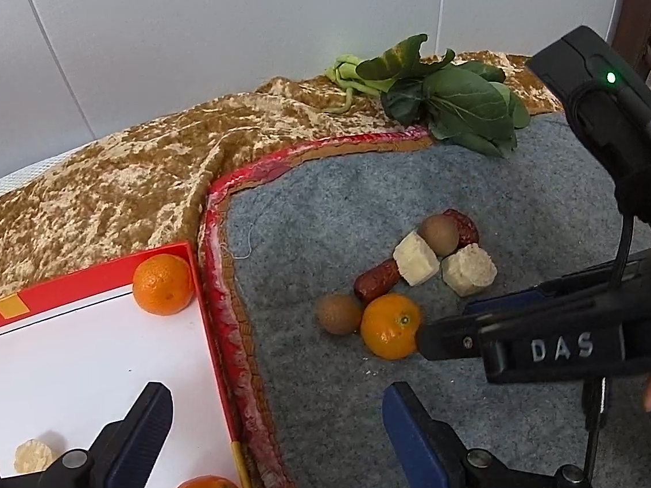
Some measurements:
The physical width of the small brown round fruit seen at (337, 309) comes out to 0.9in.
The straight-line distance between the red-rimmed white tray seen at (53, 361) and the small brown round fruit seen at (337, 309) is 6.8in.
